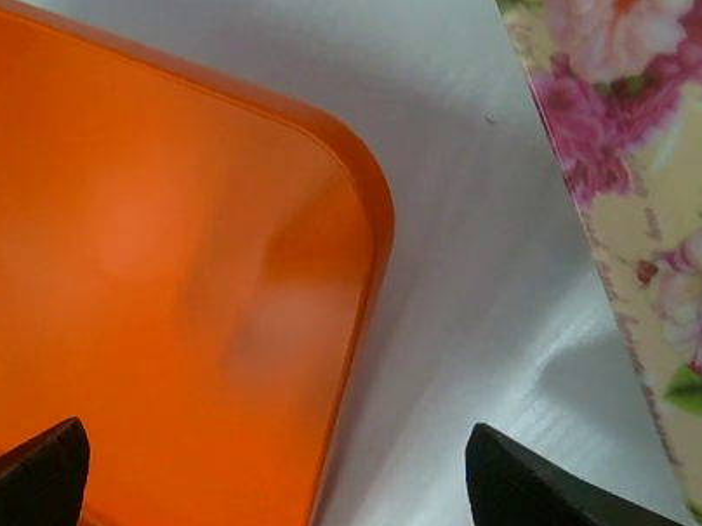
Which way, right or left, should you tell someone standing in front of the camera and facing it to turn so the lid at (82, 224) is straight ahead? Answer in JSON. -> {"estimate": "right"}
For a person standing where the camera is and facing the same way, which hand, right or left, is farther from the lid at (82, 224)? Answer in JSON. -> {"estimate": "right"}
